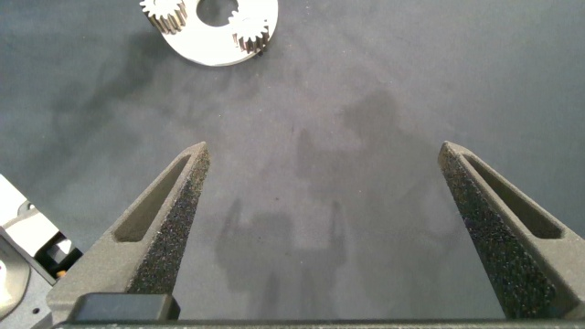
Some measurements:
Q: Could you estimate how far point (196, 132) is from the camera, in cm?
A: 32.3
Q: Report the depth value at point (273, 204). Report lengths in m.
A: 0.317
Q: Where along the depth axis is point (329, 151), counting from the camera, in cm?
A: 33.0
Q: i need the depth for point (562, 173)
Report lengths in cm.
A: 34.4
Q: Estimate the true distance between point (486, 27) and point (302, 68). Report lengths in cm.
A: 23.9
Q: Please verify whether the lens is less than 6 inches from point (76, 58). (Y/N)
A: N
